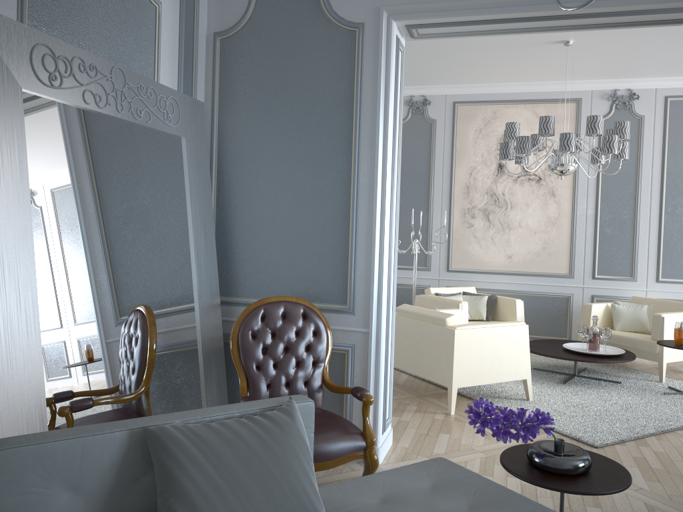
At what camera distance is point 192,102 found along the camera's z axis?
9.60 feet

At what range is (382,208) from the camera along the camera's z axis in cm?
292

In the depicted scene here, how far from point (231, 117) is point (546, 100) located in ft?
13.5

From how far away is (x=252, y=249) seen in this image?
3100 mm

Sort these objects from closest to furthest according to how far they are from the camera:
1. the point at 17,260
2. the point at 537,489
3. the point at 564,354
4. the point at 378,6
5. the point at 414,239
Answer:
the point at 17,260 → the point at 537,489 → the point at 378,6 → the point at 564,354 → the point at 414,239

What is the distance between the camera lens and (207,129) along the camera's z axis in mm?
3161

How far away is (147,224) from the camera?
8.24ft

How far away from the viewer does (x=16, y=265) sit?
5.95 feet

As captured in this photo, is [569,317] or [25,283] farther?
[569,317]

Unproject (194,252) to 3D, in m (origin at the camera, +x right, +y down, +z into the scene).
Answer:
(-0.71, 0.03, 2.85)

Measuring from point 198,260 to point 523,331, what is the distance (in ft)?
7.78

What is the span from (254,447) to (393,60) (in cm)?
209

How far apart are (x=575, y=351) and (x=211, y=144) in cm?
327

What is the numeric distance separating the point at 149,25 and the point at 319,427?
1.92m

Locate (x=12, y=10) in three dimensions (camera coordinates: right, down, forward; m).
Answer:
(-1.08, -0.77, 1.93)

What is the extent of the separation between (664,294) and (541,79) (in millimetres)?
2463

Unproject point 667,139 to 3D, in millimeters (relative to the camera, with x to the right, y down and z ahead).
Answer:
(3205, -1043, 5817)

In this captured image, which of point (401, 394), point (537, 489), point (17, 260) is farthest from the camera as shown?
point (401, 394)

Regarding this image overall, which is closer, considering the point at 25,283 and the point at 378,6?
the point at 25,283

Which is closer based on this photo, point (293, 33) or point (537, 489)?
point (537, 489)

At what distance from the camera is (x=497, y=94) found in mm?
6255

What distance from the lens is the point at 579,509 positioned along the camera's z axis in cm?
253

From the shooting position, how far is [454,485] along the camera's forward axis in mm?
1860
